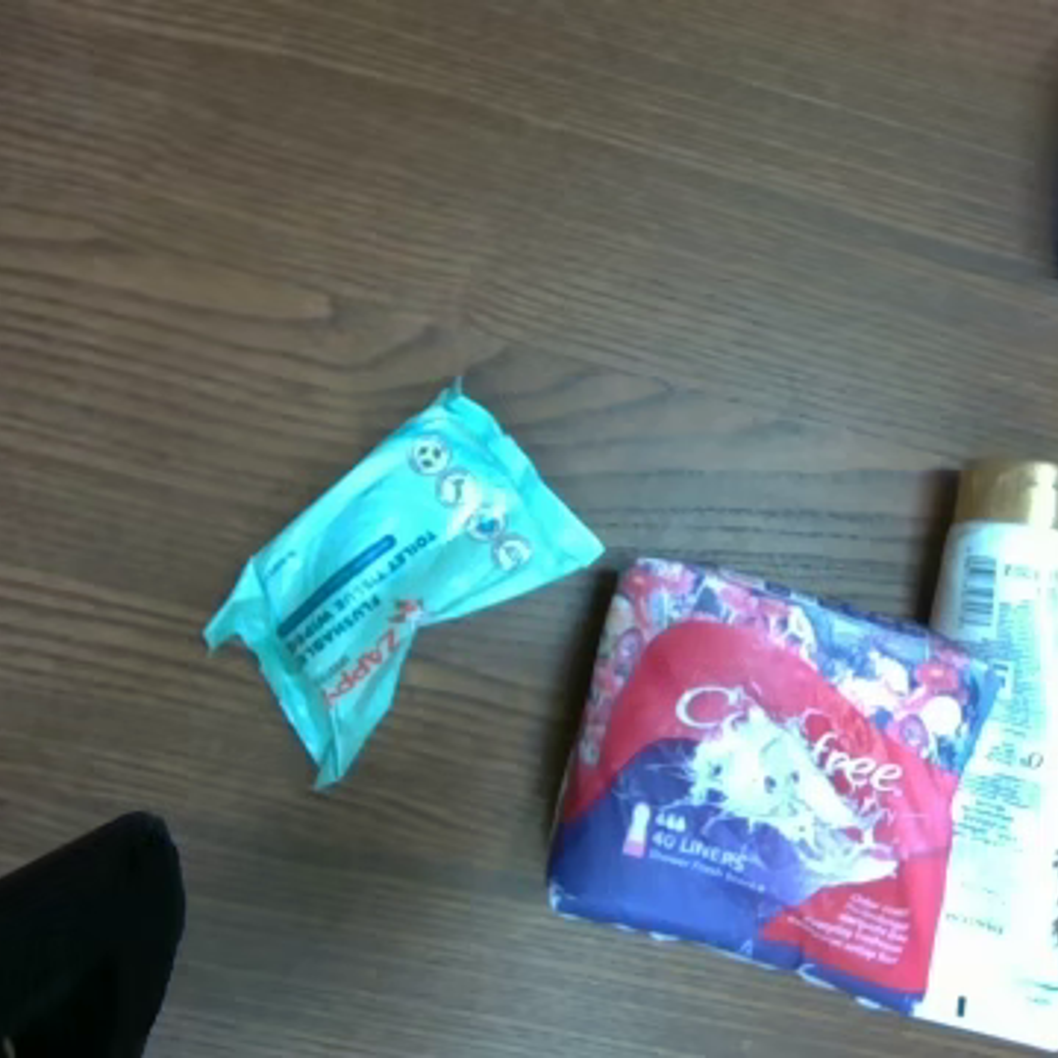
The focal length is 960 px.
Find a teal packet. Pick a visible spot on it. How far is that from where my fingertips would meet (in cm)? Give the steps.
Where the fingertips would meet: at (650, 872), depth ≈ 9.5 cm
Teal packet: at (439, 530), depth ≈ 33.0 cm
Forward = object depth − fingertip depth = 33.0 − 9.5 = 23.5 cm
Right of the fingertips ≈ -7.5 cm
Down from the fingertips ≈ -3.5 cm
Total distance = √(forward² + right² + down²) = √(23.5² + (-7.5)² + (-3.5)²) = 24.9 cm
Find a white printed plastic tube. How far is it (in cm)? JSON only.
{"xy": [1015, 548], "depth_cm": 34.0}
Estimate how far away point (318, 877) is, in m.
0.340
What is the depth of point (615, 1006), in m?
0.352
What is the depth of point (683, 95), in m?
0.388
